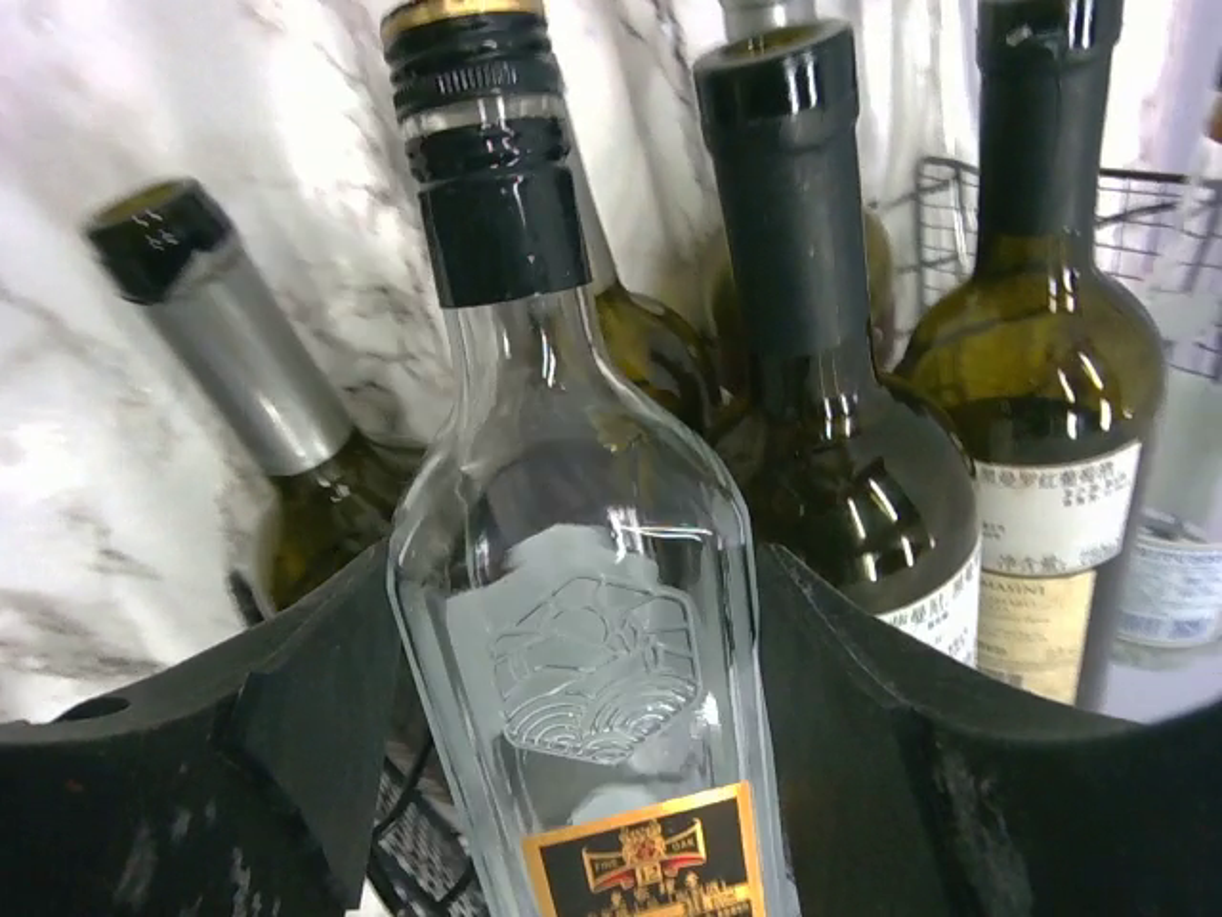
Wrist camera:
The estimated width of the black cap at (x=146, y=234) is twenty-seven millimetres.
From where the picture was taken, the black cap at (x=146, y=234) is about one hundred fifty-nine millimetres away.
